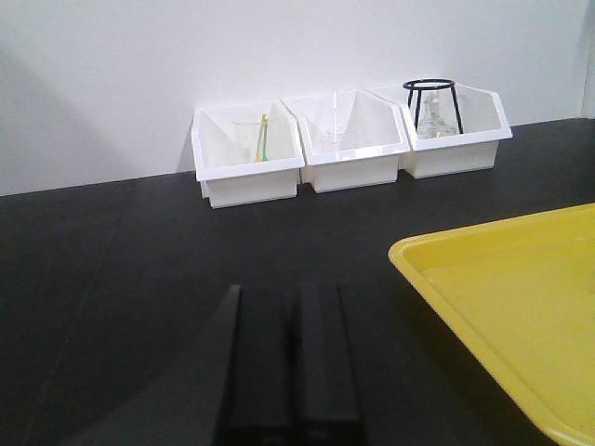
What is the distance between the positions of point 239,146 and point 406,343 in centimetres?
53.1

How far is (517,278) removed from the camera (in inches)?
17.83

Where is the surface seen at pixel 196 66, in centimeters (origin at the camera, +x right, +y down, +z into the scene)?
(-16.0, -23.9, 80.4)

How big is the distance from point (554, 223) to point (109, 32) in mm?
706

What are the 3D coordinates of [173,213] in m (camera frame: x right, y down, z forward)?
(-0.171, 0.015, 0.683)

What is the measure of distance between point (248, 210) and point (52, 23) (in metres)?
0.446

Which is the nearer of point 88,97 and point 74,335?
point 74,335

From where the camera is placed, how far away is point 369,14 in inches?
32.34

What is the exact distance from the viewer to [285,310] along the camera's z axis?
107 millimetres

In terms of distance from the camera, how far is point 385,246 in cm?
53.2

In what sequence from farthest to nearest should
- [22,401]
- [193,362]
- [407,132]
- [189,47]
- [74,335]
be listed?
[189,47] > [407,132] > [74,335] > [22,401] > [193,362]

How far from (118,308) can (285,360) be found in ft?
1.374

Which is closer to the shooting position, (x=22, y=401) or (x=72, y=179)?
(x=22, y=401)

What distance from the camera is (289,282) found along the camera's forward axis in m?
0.483

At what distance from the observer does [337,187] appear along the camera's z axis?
0.702 m

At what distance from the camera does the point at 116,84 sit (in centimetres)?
79.3

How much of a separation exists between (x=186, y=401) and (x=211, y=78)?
2.599ft

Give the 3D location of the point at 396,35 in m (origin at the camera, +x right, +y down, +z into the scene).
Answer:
(0.198, -0.306, 0.844)

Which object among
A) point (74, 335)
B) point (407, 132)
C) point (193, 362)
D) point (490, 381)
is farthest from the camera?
point (407, 132)

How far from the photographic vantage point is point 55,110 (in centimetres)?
79.1

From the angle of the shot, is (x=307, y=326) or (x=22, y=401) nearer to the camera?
(x=307, y=326)

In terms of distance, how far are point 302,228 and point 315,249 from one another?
2.36 inches

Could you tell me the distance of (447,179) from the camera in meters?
0.708
